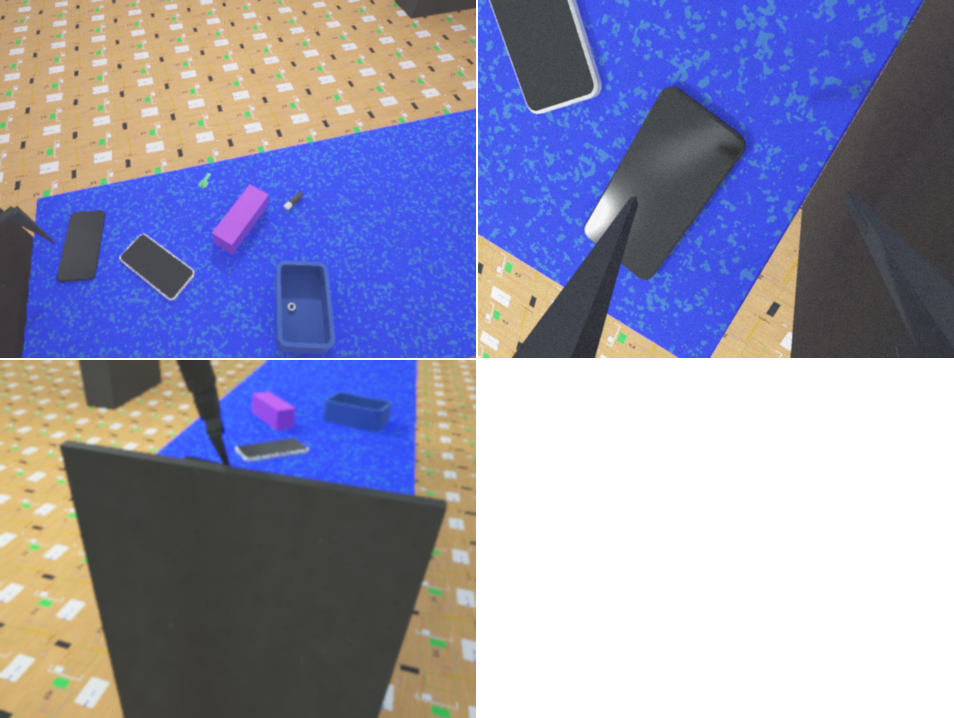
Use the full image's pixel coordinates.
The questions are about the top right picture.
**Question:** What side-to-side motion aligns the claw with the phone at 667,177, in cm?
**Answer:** Left 4.9 centimeters

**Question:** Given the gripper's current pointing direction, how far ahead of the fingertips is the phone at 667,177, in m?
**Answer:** ~0.077 meters

